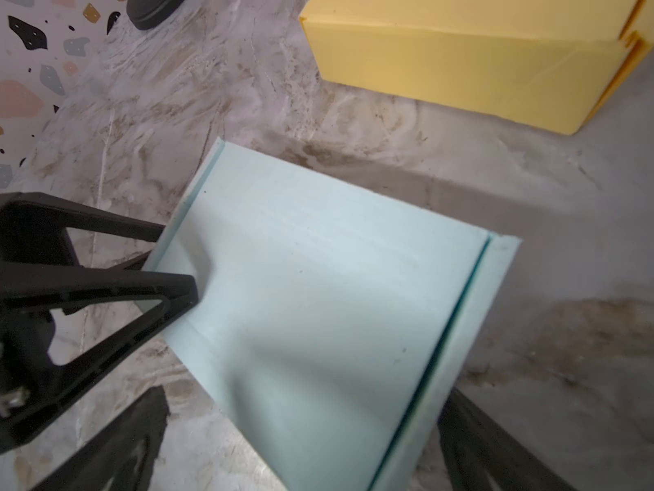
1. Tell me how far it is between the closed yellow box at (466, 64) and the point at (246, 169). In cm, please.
11.6
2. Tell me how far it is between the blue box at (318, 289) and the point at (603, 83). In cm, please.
13.0
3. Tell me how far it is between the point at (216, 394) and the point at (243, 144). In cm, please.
16.8
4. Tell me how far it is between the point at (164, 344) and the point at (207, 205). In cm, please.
10.1
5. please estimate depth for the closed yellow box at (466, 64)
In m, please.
0.134
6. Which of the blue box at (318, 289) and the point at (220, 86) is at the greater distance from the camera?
point at (220, 86)
